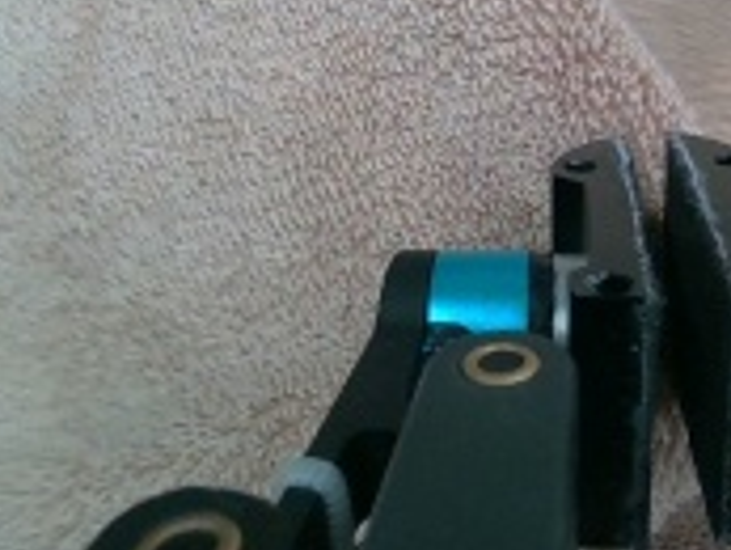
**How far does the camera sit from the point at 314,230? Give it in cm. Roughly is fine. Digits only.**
17

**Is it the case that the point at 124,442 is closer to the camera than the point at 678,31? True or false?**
true

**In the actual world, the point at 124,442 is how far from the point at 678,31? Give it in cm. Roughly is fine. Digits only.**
13

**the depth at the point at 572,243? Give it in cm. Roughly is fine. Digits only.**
11

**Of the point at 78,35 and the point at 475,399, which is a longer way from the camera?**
point at 78,35

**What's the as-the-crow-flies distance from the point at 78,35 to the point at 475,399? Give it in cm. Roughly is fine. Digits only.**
15

